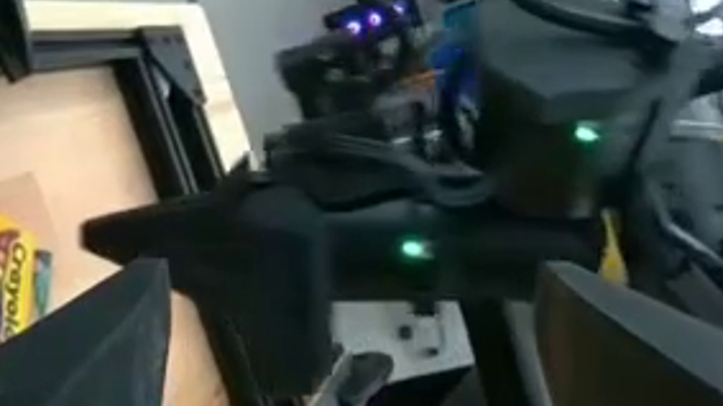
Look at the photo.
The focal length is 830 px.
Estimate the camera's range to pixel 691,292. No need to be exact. About 31 cm from the camera.
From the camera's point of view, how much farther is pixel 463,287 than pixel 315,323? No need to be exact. Depth difference is 7 cm.
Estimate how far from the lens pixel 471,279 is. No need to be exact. I'd say 33 cm.
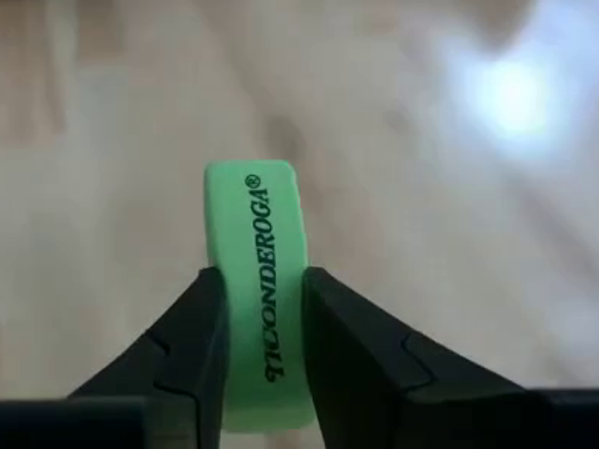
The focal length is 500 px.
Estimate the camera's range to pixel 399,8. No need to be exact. About 34 cm from the camera.
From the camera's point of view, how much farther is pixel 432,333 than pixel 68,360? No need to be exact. Depth difference is 4 cm.
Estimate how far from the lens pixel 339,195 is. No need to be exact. I'd say 25 cm.
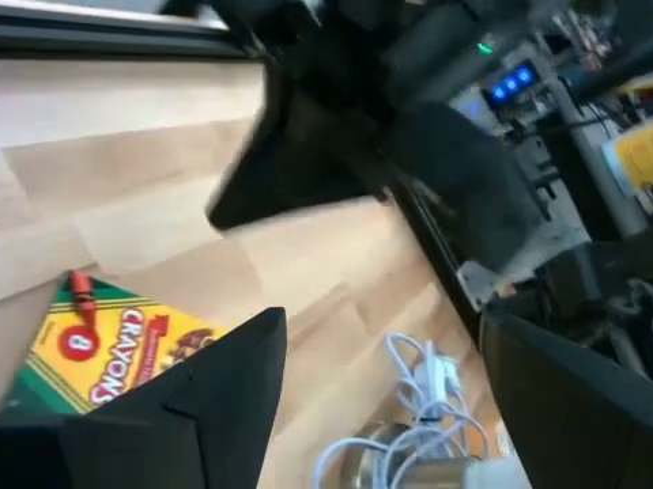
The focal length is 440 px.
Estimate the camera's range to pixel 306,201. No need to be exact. About 20 cm from the camera.
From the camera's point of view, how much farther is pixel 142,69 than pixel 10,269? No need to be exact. Depth difference is 10 cm.
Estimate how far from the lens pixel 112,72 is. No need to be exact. I'd say 30 cm.
